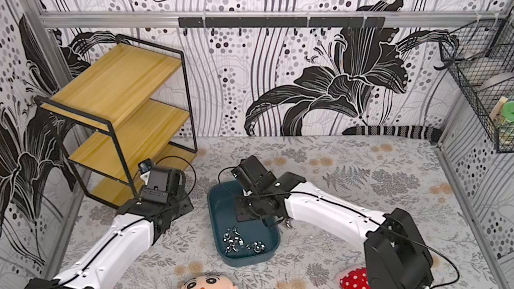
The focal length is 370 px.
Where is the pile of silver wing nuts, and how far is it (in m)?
(233, 242), 0.979 m
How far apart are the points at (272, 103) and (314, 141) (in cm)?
19.2
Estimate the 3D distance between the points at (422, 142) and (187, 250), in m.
0.844
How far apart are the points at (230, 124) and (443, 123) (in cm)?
71.2
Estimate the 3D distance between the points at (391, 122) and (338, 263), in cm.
55.1
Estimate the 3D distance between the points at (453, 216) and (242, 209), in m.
0.622
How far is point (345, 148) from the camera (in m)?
1.204
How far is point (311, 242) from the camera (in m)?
0.991
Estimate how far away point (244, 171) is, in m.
0.761
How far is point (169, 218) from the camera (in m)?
0.665
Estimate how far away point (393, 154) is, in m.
1.194
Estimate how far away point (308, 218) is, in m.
0.661
